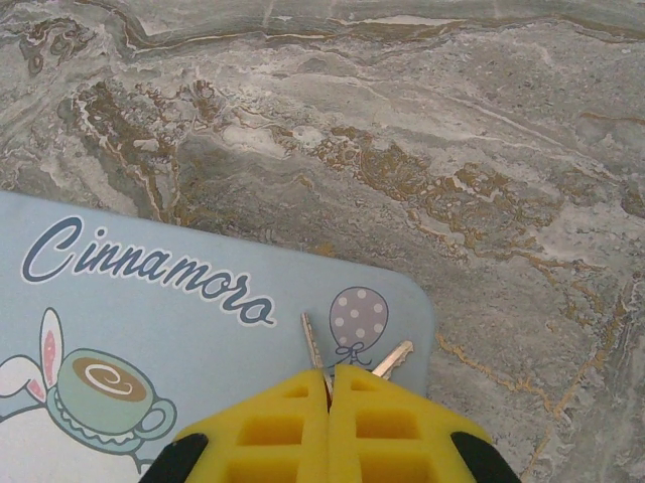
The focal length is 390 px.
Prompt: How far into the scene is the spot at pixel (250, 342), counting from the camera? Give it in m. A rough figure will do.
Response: About 0.12 meters

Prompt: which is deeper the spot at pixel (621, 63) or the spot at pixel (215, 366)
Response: The spot at pixel (621, 63)

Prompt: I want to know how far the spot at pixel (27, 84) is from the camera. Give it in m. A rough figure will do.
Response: About 0.25 meters

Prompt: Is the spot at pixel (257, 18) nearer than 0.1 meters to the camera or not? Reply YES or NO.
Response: NO

